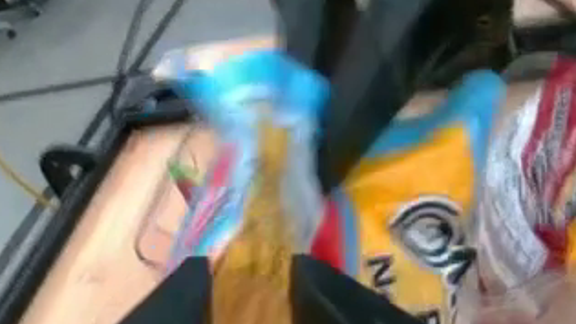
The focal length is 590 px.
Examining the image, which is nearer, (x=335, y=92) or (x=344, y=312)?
(x=344, y=312)

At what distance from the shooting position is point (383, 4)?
15.8cm

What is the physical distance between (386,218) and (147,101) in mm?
550

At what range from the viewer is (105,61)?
3090 mm

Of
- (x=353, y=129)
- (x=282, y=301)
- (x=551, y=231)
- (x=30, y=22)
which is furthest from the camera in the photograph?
(x=30, y=22)

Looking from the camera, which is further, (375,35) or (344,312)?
(375,35)

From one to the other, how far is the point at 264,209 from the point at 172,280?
0.042 m

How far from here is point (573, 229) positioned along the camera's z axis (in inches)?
12.49

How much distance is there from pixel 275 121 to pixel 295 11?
0.040 meters

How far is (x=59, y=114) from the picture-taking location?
274.6cm

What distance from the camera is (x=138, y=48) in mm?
3144

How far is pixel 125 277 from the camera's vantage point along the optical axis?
1.583ft

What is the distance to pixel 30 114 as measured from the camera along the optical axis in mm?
2831

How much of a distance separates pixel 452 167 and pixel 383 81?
0.106ft

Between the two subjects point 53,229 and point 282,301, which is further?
point 53,229

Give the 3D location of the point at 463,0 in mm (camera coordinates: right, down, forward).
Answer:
(45, -42, 166)

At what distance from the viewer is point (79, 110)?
8.918ft

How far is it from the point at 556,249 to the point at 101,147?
45.3 cm

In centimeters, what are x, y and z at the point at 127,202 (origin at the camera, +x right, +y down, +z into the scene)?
(-15.8, 3.9, 56.5)

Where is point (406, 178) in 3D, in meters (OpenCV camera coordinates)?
(0.030, 0.004, 0.162)

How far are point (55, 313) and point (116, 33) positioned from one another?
312.9cm

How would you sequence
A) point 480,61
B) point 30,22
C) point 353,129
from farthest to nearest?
1. point 30,22
2. point 480,61
3. point 353,129

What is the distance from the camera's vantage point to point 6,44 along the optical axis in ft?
12.442
